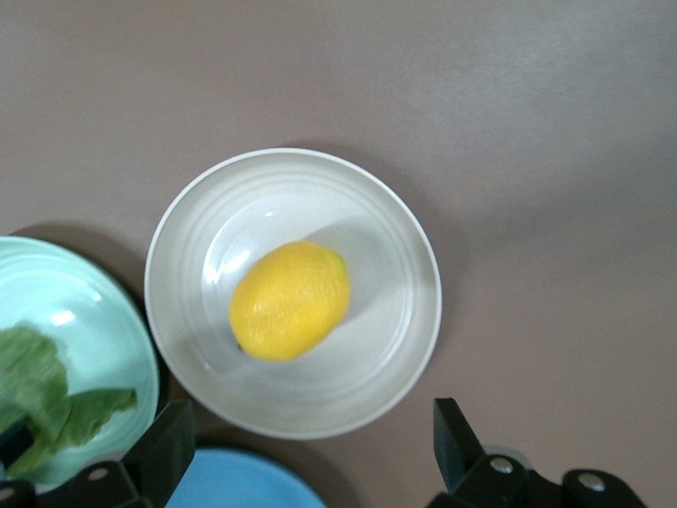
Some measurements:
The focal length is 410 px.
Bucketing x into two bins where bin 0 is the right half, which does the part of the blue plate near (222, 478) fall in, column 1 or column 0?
Column 1
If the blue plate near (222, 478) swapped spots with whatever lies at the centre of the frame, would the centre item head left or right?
Left
